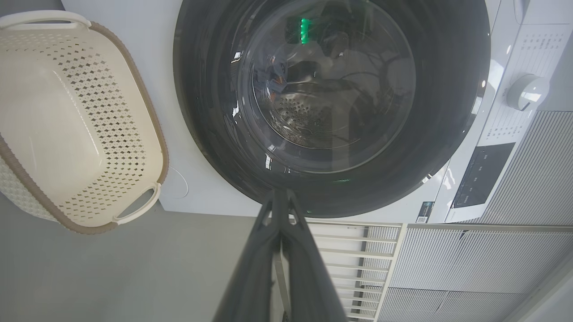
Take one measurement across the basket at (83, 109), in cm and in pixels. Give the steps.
Real span ≈ 28.9 cm
Edges: (83, 18), (83, 233)
Span in the image = 233 - 18 = 215 px
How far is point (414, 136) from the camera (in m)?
0.350
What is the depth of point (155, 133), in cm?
42.5
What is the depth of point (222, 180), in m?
0.490
